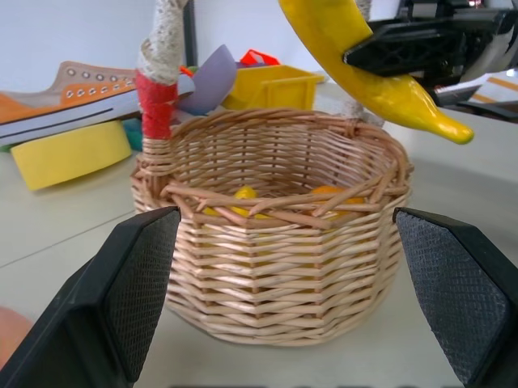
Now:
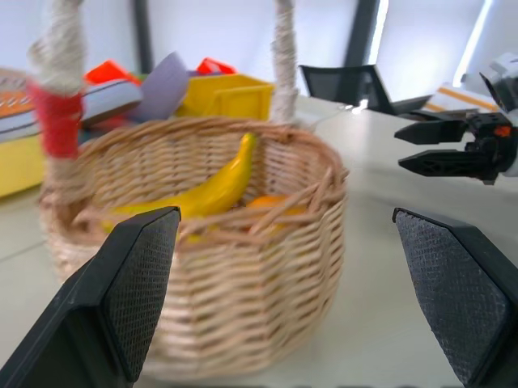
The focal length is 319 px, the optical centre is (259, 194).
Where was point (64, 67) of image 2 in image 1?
[167, 62]
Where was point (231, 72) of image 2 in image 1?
[276, 63]
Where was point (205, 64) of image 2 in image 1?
[250, 55]
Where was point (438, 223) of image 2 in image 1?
on the gripper
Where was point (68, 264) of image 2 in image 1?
hidden
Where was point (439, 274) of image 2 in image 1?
on the gripper
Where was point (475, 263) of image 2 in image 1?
on the gripper
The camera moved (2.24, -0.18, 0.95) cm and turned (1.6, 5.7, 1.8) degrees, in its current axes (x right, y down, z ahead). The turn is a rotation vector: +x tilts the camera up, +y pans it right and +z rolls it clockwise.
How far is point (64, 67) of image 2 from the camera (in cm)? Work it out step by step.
Same point in image 1: (167, 62)
Lens distortion: small
Without the rotation = (167, 62) rotated by (-1.6, -5.7, -1.8) degrees = (129, 71)
Parallax in x = 129 - 64 = 65 px
Pixels from centre = 129 - 259 = -130 px
Depth = (focal length × move right - pixels from centre × move ahead) / parallax = (319 × 2.24 - (-130) × 0.95) / 65 = (714.56 - (-123.5)) / 65 = 838.06 / 65 = 12.9 cm
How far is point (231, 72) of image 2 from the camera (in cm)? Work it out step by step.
Same point in image 1: (276, 63)
Lens distortion: small
Without the rotation = (276, 63) rotated by (-1.6, -5.7, -1.8) degrees = (240, 73)
Parallax in x = 240 - 231 = 9 px, too small to triangulate
Estimated depth ≈ 71.5 cm
